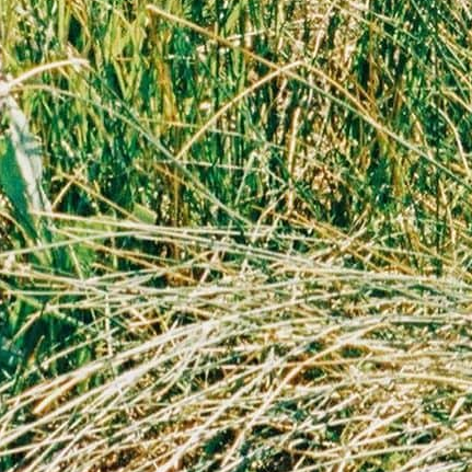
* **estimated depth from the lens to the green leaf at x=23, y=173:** 88.7 inches
